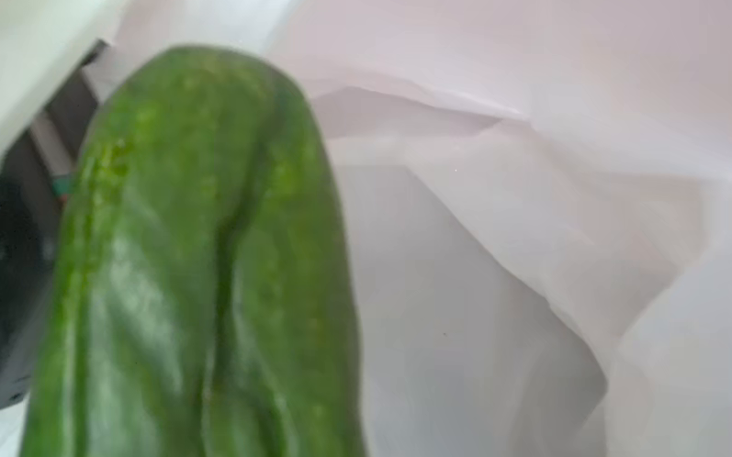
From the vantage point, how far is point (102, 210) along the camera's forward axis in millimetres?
66

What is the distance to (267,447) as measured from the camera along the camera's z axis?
6.4 centimetres

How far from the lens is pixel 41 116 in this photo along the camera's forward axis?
0.118m

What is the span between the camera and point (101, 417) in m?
0.058

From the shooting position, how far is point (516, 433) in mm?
255

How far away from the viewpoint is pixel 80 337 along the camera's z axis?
61 mm

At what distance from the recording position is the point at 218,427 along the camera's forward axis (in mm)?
62

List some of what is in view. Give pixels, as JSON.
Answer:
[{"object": "elongated green fruit", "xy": [196, 329]}]
